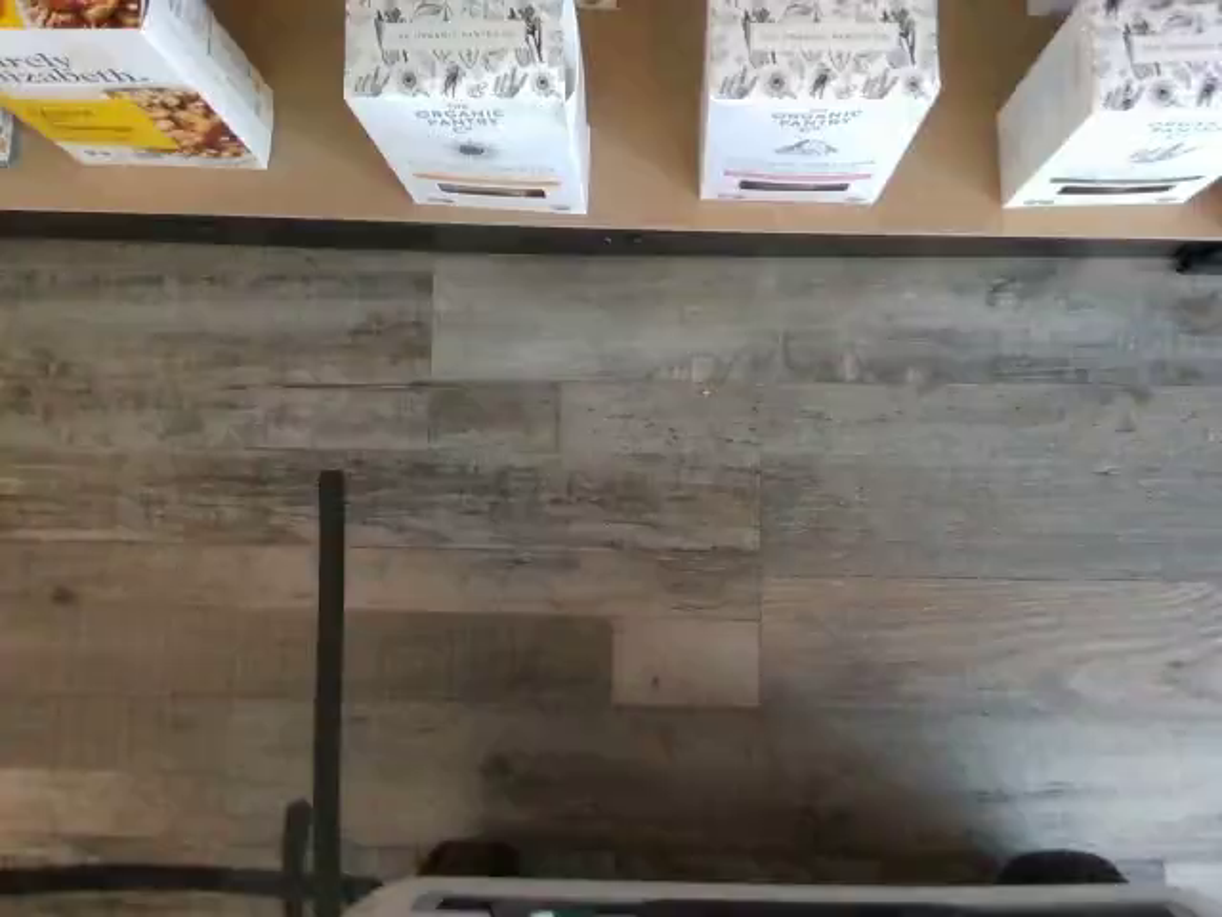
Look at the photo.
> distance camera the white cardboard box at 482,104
24.5 inches
